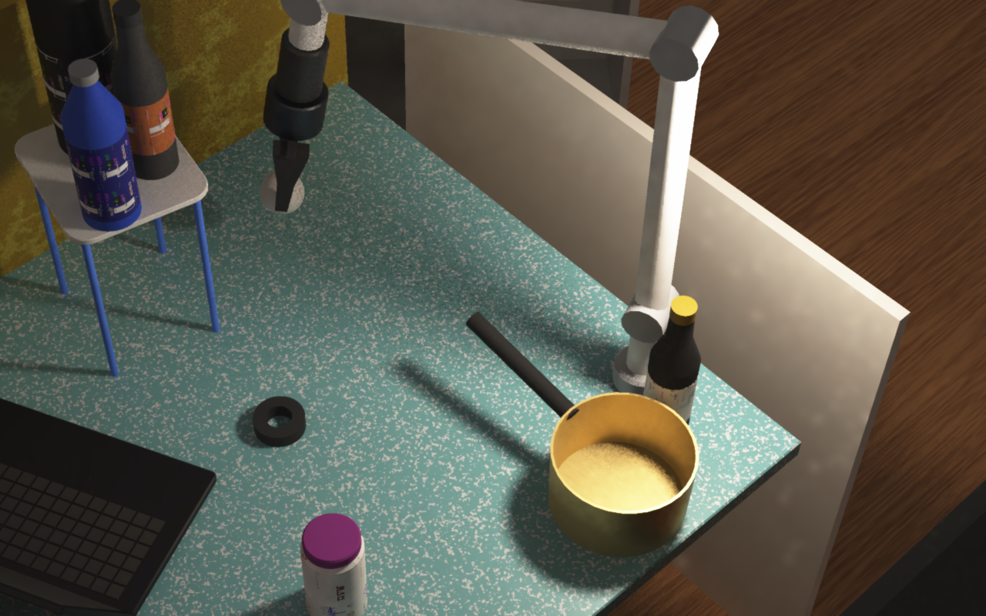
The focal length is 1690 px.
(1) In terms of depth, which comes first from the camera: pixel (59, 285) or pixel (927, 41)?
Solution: pixel (59, 285)
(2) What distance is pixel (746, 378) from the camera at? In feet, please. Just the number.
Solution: 7.7
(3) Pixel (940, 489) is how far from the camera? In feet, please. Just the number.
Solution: 9.5
